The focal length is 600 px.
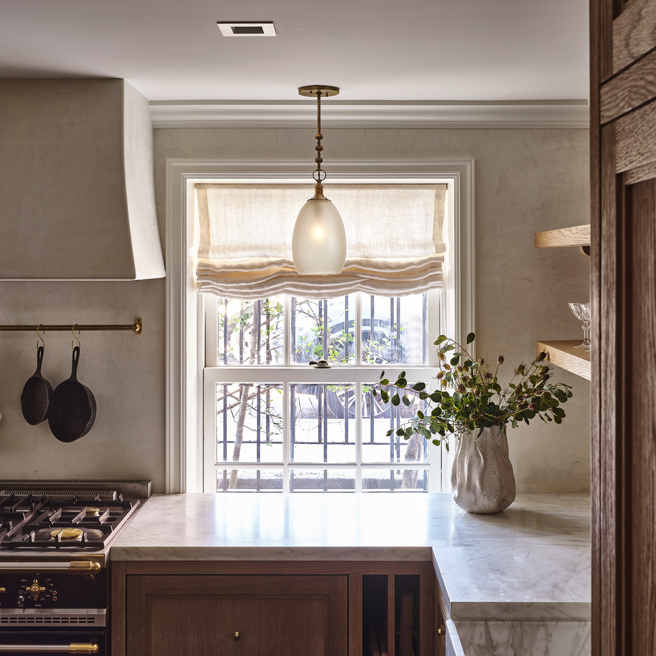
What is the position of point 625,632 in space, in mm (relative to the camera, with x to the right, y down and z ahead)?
(362, 370, 728)

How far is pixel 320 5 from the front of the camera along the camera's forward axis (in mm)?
1365

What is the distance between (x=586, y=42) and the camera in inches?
62.7

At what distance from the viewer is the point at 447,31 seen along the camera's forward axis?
1520mm

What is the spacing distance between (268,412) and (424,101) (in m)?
1.33

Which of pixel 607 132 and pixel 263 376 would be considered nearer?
pixel 607 132

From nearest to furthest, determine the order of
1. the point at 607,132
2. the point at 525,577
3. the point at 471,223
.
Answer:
the point at 607,132
the point at 525,577
the point at 471,223

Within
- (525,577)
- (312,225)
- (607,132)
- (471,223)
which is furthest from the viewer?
(471,223)

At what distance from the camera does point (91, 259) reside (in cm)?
193

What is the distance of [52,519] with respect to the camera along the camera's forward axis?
6.34ft

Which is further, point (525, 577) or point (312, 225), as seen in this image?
point (312, 225)

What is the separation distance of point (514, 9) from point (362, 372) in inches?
55.6

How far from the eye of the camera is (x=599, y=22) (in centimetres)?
79

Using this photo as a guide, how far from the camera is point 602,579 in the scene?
790 millimetres

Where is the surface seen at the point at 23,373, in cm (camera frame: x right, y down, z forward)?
(-114, 17, 224)

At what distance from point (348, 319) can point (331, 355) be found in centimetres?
16

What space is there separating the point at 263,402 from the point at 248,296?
44 cm

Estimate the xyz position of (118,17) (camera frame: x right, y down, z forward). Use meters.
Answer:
(-0.50, -0.74, 1.43)

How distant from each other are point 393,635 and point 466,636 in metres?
0.41

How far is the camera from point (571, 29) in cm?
151

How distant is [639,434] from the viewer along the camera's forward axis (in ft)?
2.28

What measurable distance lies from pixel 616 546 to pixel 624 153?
1.57 ft

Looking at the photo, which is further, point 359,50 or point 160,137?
point 160,137
